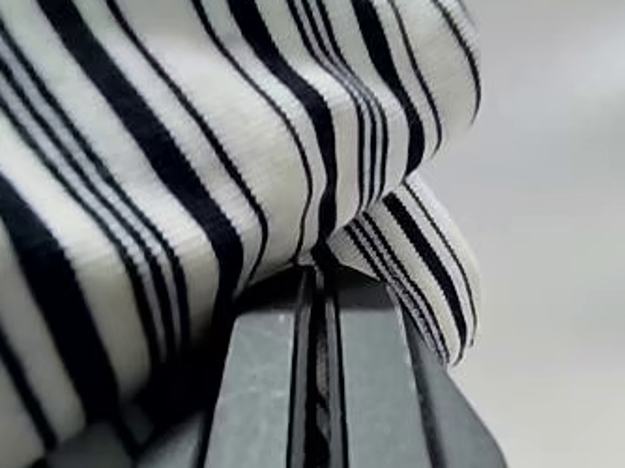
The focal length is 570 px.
- What's the depth to pixel (17, 420), in centimetres? A rough figure will do.
- around 7 centimetres
- pixel (472, 94) further than 20 centimetres from cam
Reply YES or NO.
- NO
- Checking: how far is pixel (199, 206) from my camera right now, in centimetres? A rough figure will do.
- around 8 centimetres
- What distance is there between pixel (259, 113) and pixel (43, 55), in centimetres? A rough figure will do.
- around 3 centimetres
- Tell me how far into the scene pixel (43, 55) sits, measured from the camera. In centimetres, please. A rough figure will do.
- around 8 centimetres
- Is pixel (221, 442) more distant from the camera than 3 centimetres? Reply YES or NO.
- YES
- Estimate the distance from the camera to pixel (259, 113). In centimetres, please. A rough figure will do.
- around 9 centimetres
